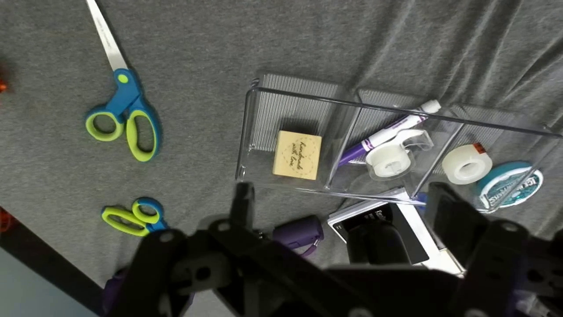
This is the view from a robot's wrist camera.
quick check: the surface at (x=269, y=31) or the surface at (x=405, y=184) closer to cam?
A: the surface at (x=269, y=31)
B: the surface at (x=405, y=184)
A
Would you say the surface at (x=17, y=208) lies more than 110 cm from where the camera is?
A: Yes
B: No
B
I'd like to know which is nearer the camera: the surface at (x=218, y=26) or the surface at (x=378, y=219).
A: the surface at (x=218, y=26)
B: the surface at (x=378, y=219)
A
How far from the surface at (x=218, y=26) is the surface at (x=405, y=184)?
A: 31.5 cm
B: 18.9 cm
A
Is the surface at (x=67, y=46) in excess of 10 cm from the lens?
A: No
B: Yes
B
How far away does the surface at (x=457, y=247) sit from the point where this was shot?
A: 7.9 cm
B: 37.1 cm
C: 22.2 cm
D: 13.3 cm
D
